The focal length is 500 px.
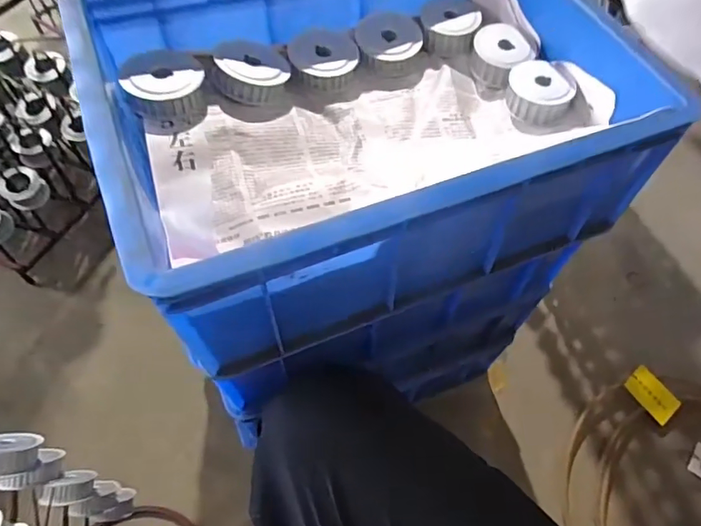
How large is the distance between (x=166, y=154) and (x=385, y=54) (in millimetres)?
218

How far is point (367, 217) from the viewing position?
30.4cm

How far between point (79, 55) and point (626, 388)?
856mm

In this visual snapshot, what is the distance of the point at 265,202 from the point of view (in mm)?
396

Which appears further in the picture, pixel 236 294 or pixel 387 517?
pixel 387 517

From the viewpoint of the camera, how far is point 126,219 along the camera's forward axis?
0.292m

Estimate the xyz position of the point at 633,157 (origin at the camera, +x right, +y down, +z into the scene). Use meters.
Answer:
(0.226, -0.084, 0.384)

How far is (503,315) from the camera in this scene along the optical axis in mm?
626

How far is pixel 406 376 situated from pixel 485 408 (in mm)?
224

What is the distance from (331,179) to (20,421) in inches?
26.65

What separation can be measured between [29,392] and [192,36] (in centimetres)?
62.7

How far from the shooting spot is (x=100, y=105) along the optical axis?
0.340m

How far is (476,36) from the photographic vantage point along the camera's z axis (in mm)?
485

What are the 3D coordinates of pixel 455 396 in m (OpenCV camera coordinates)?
(0.173, 0.218, 0.802)

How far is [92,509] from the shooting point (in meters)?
0.582

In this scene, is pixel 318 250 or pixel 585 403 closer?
pixel 318 250

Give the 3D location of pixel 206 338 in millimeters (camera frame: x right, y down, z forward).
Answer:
(-95, 52, 350)

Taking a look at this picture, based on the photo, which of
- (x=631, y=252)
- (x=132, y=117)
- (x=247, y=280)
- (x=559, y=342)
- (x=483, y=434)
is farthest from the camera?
(x=631, y=252)

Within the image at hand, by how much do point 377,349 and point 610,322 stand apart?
2.092ft

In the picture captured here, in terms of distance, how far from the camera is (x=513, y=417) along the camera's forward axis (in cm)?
80.1

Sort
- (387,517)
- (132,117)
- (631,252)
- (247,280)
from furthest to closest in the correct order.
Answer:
(631,252) > (132,117) > (387,517) > (247,280)

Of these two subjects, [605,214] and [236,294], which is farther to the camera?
[605,214]

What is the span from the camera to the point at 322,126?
45.5 cm
